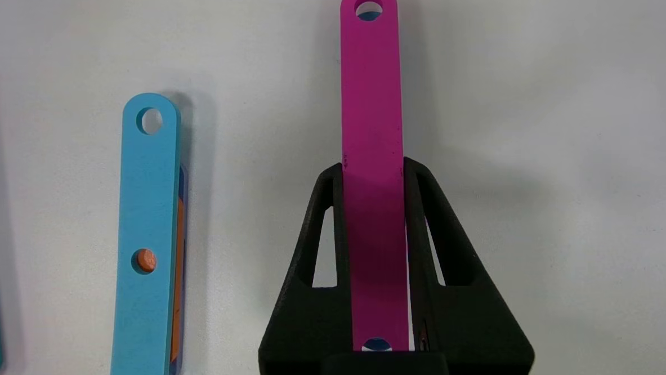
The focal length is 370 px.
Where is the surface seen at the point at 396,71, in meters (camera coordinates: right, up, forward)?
(0.021, 0.038, 0.119)

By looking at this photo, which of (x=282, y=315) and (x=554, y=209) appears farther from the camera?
(x=554, y=209)

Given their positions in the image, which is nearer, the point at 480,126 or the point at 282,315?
the point at 282,315

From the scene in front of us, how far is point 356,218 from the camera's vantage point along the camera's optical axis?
0.388 feet

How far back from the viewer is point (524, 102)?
5.10 inches

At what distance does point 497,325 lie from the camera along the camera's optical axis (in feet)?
0.241

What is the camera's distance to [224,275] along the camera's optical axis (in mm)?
140

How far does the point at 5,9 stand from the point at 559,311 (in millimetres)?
240

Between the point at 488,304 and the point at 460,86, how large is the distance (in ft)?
0.272

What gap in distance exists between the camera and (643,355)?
0.412 ft

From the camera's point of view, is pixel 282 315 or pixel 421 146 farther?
pixel 421 146

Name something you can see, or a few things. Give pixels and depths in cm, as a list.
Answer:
- pink bar (371, 95): 12.0 cm

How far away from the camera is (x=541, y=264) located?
12.9 centimetres

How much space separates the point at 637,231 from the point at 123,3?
0.208m

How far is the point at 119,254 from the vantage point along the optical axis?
13.2 centimetres

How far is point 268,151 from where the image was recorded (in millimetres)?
138

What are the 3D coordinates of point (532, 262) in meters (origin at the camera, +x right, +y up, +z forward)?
(0.072, -0.027, 0.129)

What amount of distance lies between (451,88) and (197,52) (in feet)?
0.316
